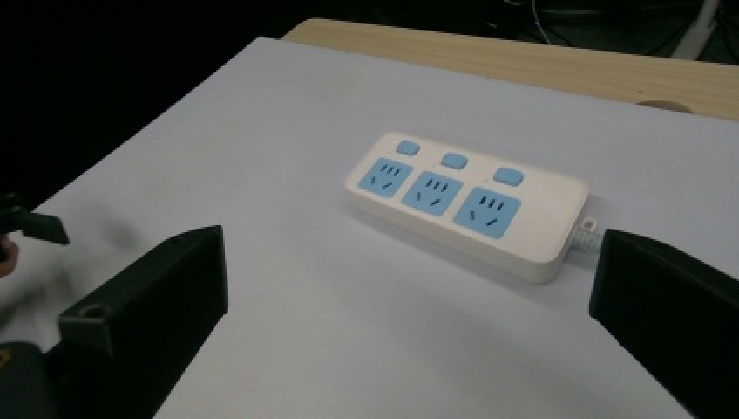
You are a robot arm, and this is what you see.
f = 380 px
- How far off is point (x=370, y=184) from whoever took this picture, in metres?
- Looks like 0.294 m.
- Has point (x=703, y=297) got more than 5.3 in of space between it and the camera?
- nope
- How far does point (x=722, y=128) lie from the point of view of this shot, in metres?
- The camera is 0.269 m from point (x=722, y=128).
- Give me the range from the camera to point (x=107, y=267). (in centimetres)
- Its depth is about 37.3 cm.
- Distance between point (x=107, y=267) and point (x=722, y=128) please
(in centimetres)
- They're about 53.5 cm apart.
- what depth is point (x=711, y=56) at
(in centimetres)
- Looks like 124.8 cm.
